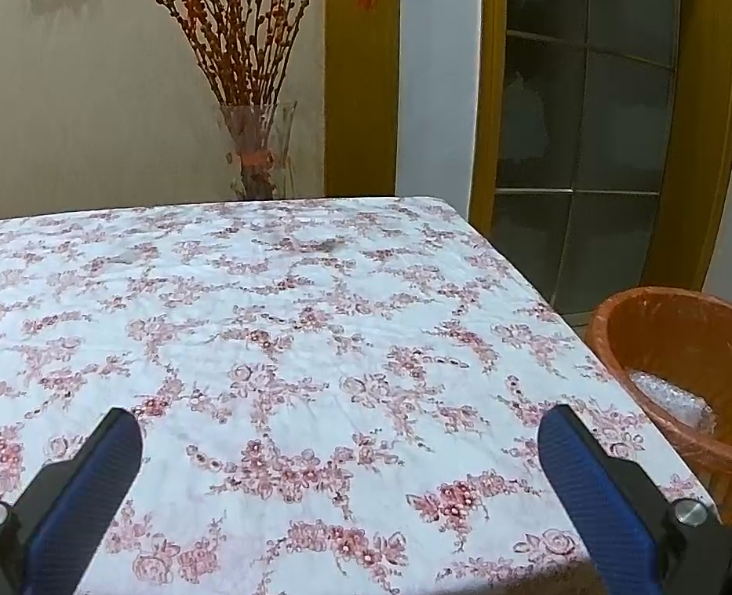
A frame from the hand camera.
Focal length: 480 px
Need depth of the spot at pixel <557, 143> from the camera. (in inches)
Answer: 57.2 inches
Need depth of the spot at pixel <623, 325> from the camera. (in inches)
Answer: 18.2 inches
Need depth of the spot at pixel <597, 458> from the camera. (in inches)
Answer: 3.5 inches
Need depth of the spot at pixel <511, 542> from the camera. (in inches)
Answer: 8.3 inches
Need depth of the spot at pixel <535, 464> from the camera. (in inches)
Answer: 10.2 inches
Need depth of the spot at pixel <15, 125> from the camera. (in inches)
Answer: 33.7 inches
